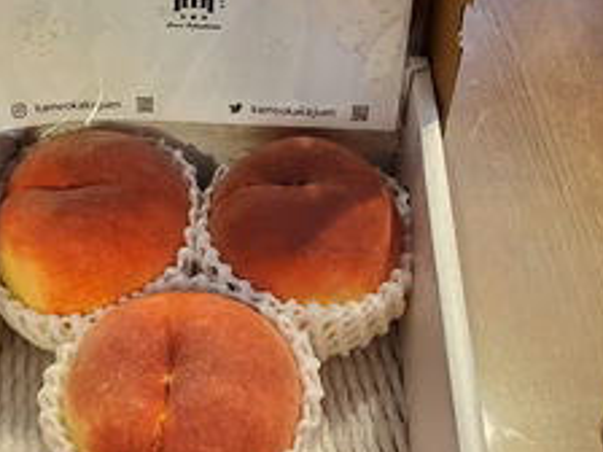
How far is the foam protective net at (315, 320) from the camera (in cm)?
40.4
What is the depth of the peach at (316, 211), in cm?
38.5
